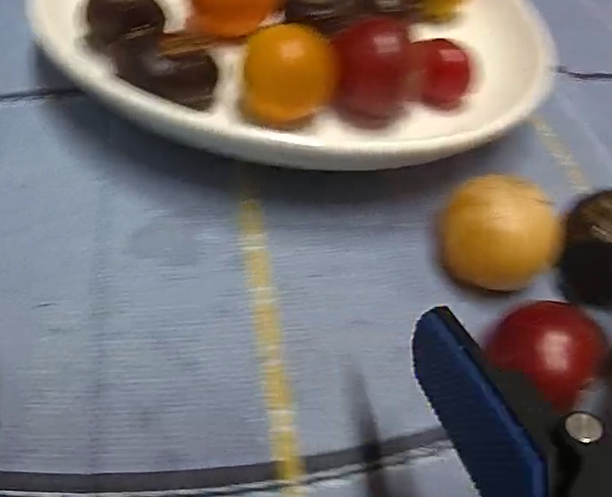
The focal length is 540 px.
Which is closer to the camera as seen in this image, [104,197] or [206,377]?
[206,377]

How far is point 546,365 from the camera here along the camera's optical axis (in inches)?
5.36

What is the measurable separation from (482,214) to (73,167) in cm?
14.8

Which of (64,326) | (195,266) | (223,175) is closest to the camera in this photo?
(64,326)

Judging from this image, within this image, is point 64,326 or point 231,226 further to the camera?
point 231,226

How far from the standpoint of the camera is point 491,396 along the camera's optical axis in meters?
0.089

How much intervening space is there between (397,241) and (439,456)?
7.8 centimetres

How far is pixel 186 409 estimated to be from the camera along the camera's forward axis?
0.145 meters

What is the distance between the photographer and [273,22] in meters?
0.239

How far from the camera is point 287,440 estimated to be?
145 mm

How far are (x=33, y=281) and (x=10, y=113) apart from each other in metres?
0.091

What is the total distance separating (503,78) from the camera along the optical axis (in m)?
0.245

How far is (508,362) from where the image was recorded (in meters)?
0.141

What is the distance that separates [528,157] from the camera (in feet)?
0.778

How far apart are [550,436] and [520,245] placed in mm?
100

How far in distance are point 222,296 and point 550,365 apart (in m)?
0.101

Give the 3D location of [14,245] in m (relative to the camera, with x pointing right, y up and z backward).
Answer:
(-0.098, -0.001, -0.165)

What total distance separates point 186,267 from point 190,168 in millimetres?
45

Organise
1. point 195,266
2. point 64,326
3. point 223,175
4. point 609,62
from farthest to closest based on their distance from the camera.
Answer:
point 609,62
point 223,175
point 195,266
point 64,326

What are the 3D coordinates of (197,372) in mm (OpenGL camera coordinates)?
(-30, -37, -153)

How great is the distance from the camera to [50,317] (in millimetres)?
153

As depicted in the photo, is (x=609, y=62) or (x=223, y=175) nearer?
(x=223, y=175)

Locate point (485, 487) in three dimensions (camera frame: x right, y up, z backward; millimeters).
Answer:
(33, -43, -86)
